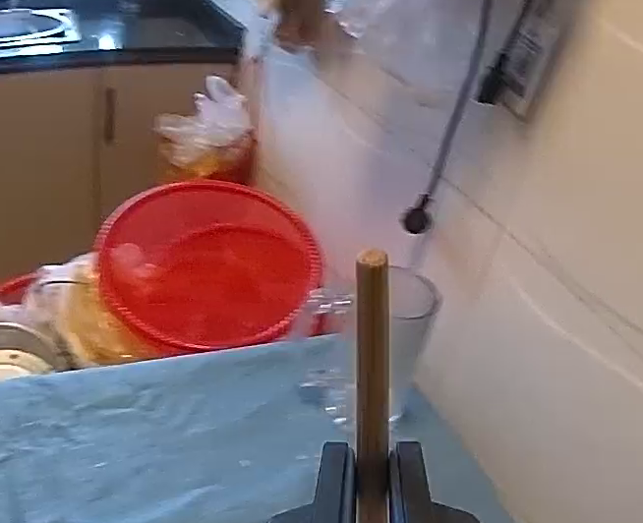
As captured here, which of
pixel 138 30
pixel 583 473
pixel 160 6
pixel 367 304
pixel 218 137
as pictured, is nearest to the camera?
pixel 367 304

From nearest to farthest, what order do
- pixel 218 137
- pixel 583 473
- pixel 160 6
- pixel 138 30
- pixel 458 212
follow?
pixel 583 473, pixel 458 212, pixel 218 137, pixel 138 30, pixel 160 6

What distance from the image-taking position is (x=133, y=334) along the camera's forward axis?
778 millimetres

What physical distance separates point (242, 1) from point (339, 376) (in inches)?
44.58

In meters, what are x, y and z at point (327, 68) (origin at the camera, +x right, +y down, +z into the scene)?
(0.007, -0.337, 1.016)

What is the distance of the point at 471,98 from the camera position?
0.688 meters

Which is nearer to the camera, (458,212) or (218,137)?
(458,212)

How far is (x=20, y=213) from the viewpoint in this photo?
4.547ft

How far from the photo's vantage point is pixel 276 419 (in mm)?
573

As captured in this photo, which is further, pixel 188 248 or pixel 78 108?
pixel 78 108

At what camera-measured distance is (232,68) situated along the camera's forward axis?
4.641ft

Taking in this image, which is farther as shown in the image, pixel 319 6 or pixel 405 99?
pixel 319 6

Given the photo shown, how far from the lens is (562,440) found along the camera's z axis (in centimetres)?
60.0

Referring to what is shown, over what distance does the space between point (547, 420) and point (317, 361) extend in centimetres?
26.5

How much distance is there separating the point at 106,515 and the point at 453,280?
50.4 cm

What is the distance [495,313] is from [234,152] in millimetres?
787

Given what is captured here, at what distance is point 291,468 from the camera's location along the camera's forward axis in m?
0.523

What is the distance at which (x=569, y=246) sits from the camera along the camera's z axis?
57.5 centimetres

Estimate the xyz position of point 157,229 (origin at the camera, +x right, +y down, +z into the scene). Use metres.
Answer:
(-0.273, -0.055, 0.983)

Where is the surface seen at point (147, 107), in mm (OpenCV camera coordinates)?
(-421, -373, 1386)

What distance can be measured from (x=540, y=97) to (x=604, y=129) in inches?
3.62

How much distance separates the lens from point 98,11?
1.554 m

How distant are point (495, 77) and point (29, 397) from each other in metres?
0.585
